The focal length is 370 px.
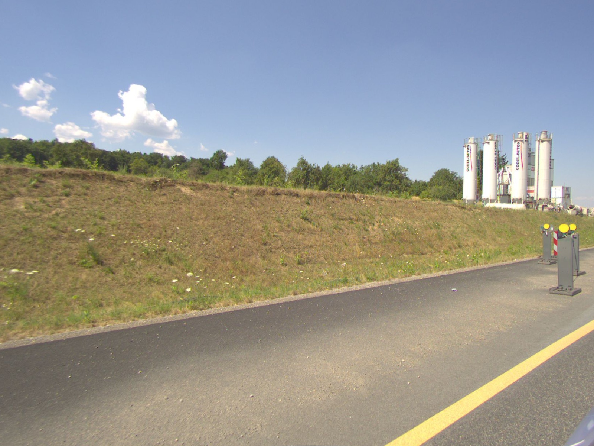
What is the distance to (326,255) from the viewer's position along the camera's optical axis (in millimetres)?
13119

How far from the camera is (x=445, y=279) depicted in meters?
9.56

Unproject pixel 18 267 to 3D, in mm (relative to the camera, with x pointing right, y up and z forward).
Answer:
(-5975, -912, 8207)

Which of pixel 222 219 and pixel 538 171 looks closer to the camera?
pixel 222 219

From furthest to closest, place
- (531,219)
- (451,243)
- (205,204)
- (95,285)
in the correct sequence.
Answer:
(531,219)
(451,243)
(205,204)
(95,285)

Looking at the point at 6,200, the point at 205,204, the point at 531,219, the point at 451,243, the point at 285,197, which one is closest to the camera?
the point at 6,200

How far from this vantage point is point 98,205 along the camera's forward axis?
35.6 feet

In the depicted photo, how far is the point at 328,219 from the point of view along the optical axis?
1571 cm

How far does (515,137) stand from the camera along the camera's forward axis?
7424 cm

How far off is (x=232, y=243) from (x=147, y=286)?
3.47 m

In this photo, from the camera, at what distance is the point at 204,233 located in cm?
1168

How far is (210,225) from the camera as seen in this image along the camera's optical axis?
1222 cm

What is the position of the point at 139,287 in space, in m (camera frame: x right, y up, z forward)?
(-3.61, -1.42, 8.68)

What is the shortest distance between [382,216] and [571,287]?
10947 mm

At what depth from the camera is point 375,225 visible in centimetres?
1708

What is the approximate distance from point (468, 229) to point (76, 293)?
2002cm

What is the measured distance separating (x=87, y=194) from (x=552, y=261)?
15.9m

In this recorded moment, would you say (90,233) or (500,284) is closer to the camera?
(500,284)

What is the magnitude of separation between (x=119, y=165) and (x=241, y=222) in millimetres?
4431

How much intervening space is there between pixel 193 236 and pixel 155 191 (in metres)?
2.46

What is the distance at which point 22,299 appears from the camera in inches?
291

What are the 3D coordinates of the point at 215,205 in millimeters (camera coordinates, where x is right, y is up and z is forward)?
(-2913, 591, 13293)
